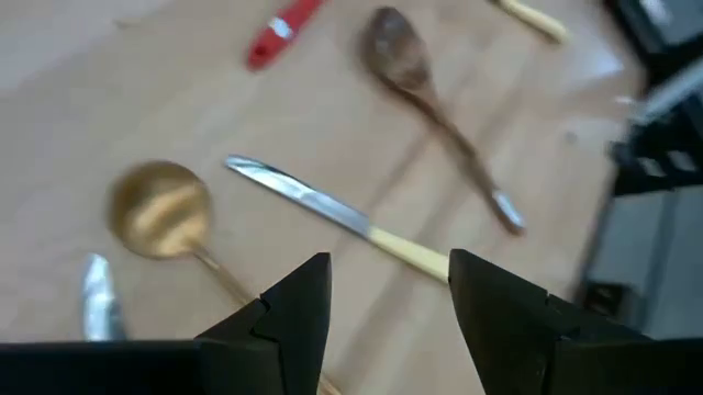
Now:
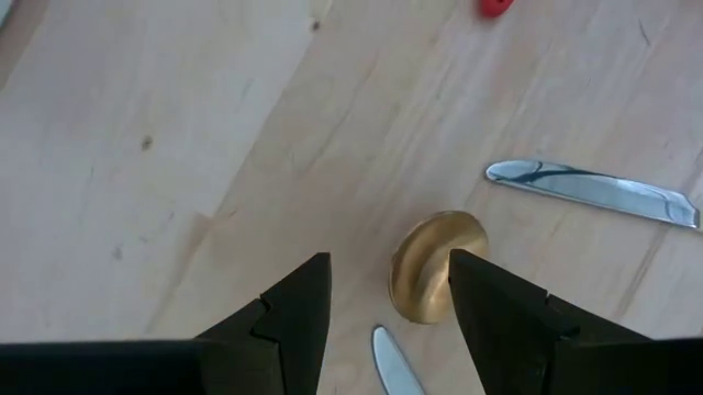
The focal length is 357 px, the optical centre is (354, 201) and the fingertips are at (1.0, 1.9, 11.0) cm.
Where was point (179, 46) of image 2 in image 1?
out of view
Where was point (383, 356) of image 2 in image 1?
[93, 280]
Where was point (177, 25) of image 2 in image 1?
out of view
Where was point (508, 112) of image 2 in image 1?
[252, 128]
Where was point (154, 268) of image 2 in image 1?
out of view
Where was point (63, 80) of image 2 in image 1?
out of view
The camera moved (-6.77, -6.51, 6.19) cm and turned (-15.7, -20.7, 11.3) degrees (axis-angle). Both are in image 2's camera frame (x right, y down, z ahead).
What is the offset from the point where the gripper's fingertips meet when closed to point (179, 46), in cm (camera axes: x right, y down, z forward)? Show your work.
Match in image 1: out of view, so can't triangulate
Estimated depth: about 14.3 cm
Right of the camera = (x - centre x) * depth / focal length = (179 - 354) * 14.3 / 357 = -7.0 cm
Down from the camera = (y - centre y) * depth / focal length = (46 - 201) * 14.3 / 357 = -6.2 cm
From the fingertips = (right, down, depth) - fingertips = (-7.0, -6.2, 14.3) - (1.0, 1.9, 11.0) = (-8.0, -8.1, 3.3) cm
Between the fingers? no
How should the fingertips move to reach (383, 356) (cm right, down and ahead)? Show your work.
Match in image 1: (93, 280)
Lens distortion: small
Corrected for the turn = (93, 280) rotated by (15.7, 20.7, -11.3) degrees = (267, 205)
Disparity in y = 205 - 356 = -151 px
Pixels from centre = 205 - 201 = 4 px
Depth = (focal length * move down - pixels from centre * move ahead) / disparity = (357 * (-6.51) - 4 * 6.19) / (-151) = (-2324.07 - 24.76) / (-151) = -2348.83 / (-151) = 15.6 cm
Right of the camera = (x - centre x) * depth / focal length = (383 - 354) * 15.6 / 357 = 1.3 cm
Down from the camera = (y - centre y) * depth / focal length = (356 - 201) * 15.6 / 357 = 6.8 cm
From the fingertips = (right, down, depth) - fingertips = (1.3, 6.8, 15.6) - (1.0, 1.9, 11.0) = (0.3, 4.9, 4.6) cm
Between the fingers? no
